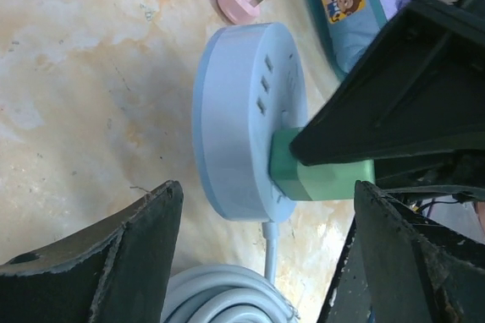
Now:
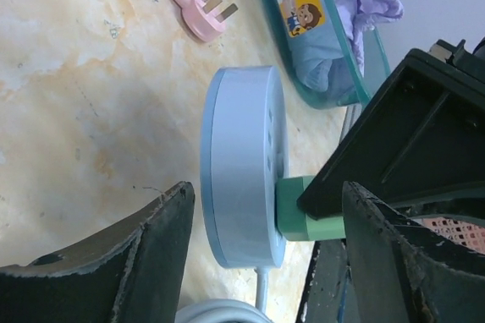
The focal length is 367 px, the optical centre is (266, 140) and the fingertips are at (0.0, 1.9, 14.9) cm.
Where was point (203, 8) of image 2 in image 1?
out of view
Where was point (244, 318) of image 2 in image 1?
[243, 283]
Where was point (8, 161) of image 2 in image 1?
[46, 124]
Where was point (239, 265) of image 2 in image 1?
[239, 217]
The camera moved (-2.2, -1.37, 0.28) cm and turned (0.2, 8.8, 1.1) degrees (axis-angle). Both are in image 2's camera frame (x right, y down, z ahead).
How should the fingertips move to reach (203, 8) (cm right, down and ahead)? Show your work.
Same point in image 1: out of view, so can't triangulate
Depth by eye ≈ 29.0 cm
Right of the camera = (x − centre x) × depth / focal length = (203 − 266) × 29.0 / 367 = -5.0 cm
Down from the camera = (y − centre y) × depth / focal length = (8 − 140) × 29.0 / 367 = -10.4 cm
From the fingertips = (right, down, depth) − fingertips = (-5.0, -10.4, 29.0) − (0.0, 1.9, 14.9) = (-5.0, -12.3, 14.1) cm
Between the fingers? no
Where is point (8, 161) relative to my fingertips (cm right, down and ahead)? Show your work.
Same point in image 1: (46, 124)
Lens distortion: small
With the camera's turn undone = (46, 124) rotated by (-0.2, -8.8, -1.1) degrees = (-39, 129)
Shift in x = -39 − 8 = -47 px
Pixels from centre = -39 − 266 = -305 px
Depth = (focal length × move right − pixels from centre × move ahead) / shift = (367 × (-2.2) − (-305) × 0.28) / (-47) = (-807.4 − (-85.4)) / (-47) = -722 / (-47) = 15.4 cm
Right of the camera ≈ -11.0 cm
Down from the camera ≈ 0.9 cm
From the fingertips = (right, down, depth) − fingertips = (-11.0, 0.9, 15.4) − (0.0, 1.9, 14.9) = (-11.0, -1.0, 0.5) cm
Between the fingers? no
